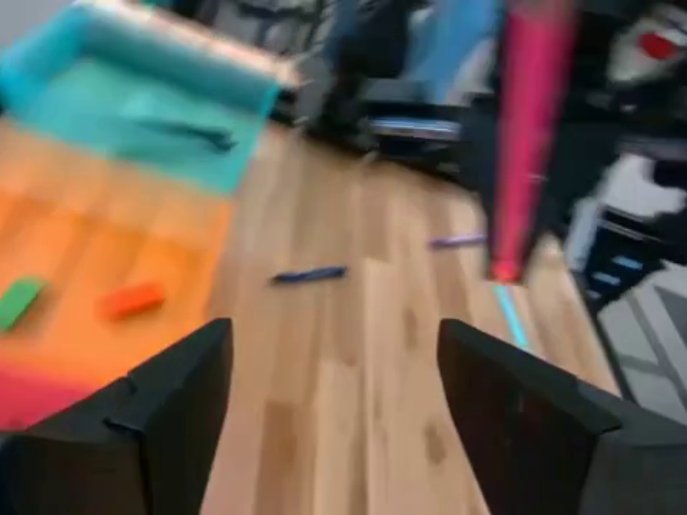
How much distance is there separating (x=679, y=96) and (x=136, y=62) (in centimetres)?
56.0

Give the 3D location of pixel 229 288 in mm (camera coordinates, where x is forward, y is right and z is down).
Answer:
(422, -106, 28)

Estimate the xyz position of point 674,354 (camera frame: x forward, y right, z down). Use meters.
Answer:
(2.208, 1.486, 0.437)

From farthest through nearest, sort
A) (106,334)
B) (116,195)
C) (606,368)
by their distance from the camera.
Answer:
1. (606,368)
2. (116,195)
3. (106,334)

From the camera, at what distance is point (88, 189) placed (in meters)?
0.398

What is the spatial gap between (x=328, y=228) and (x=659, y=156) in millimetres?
331

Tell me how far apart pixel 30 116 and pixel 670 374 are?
2463 millimetres

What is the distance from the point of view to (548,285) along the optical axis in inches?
24.77

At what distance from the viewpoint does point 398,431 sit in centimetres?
40.0

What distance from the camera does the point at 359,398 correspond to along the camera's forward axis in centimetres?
40.5

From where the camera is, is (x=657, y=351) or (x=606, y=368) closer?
(x=606, y=368)

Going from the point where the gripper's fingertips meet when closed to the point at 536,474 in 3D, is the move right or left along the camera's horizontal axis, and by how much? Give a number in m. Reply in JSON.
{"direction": "right", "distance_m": 0.030}

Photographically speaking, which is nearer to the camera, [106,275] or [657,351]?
[106,275]

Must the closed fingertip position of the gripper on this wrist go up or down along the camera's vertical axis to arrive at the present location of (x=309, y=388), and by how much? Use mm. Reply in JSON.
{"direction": "down", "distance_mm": 91}

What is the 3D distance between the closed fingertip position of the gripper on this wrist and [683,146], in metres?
0.232

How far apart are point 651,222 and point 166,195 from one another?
0.803 metres

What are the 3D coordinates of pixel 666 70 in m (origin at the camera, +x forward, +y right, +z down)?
(0.241, 0.157, -0.091)

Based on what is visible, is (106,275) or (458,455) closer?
(106,275)

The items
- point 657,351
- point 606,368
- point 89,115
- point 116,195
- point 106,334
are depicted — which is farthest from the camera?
point 657,351

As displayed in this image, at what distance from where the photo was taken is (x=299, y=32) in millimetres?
2403

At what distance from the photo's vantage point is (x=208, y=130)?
21.51 inches

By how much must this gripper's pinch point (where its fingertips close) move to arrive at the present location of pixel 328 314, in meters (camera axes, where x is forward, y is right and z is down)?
(0.340, -0.016, 0.035)

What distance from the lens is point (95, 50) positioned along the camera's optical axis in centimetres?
55.1

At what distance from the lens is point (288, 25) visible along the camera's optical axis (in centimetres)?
237.9

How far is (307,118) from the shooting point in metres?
0.624

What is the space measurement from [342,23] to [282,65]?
19.9 cm

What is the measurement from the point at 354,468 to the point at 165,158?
14.37 inches
